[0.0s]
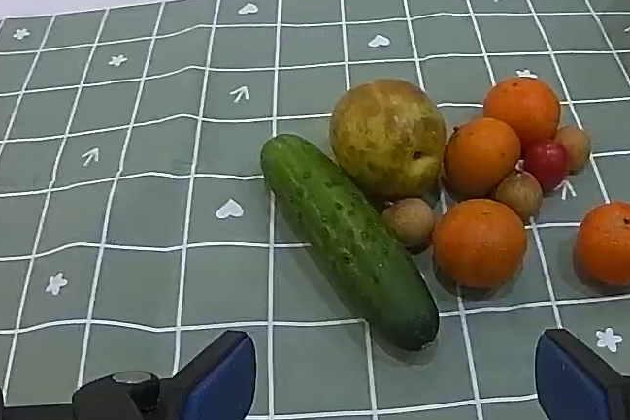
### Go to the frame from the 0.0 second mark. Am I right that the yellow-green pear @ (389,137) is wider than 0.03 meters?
Yep

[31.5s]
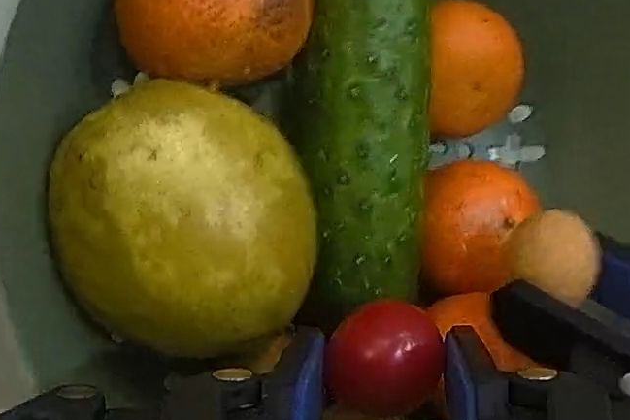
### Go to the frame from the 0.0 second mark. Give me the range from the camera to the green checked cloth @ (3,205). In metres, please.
0.399

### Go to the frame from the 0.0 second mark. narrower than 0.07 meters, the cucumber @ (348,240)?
Yep

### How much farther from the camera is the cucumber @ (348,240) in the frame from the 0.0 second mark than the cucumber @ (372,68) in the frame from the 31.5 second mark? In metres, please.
0.167

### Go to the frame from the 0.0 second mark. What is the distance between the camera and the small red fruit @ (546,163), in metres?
0.395

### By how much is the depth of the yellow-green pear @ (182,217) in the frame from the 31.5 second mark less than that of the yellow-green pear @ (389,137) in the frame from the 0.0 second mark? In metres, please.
0.221

